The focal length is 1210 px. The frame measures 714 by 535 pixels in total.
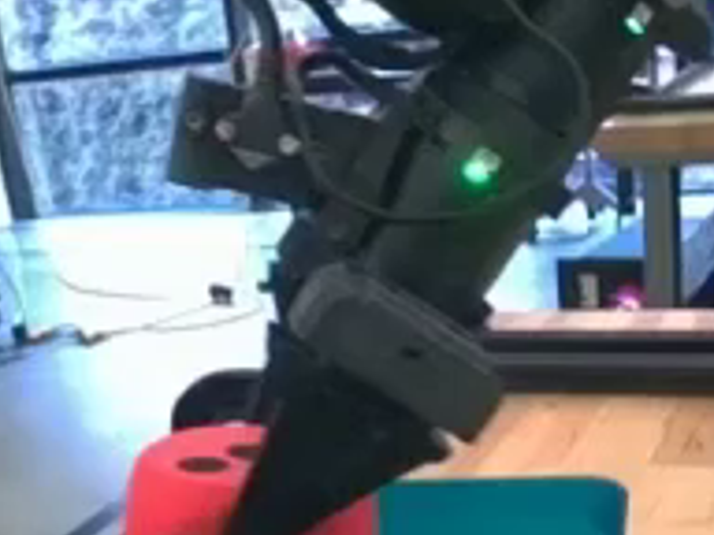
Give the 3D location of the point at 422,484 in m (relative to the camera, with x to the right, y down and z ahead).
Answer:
(0.025, 0.084, 0.460)

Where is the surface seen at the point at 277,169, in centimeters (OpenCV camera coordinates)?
(-2.3, -2.8, 35.4)

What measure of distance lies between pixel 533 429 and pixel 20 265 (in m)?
4.909

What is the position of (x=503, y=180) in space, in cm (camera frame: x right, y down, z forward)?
(4.2, -2.4, 35.4)

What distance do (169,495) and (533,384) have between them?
43.4 centimetres

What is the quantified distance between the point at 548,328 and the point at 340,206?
19.42 inches

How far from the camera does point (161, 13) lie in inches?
205.53

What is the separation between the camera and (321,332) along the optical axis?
29.8 centimetres

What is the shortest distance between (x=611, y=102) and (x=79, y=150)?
17.316 feet

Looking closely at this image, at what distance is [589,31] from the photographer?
1.146ft

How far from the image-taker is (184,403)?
28.12 inches

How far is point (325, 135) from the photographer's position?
356mm

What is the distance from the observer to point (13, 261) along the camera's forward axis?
537.0 cm

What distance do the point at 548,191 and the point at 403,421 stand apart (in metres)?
0.083

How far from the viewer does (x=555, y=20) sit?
34.7 cm

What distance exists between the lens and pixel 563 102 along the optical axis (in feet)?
1.153

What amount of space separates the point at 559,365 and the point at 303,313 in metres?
0.480

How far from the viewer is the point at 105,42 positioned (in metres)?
5.313
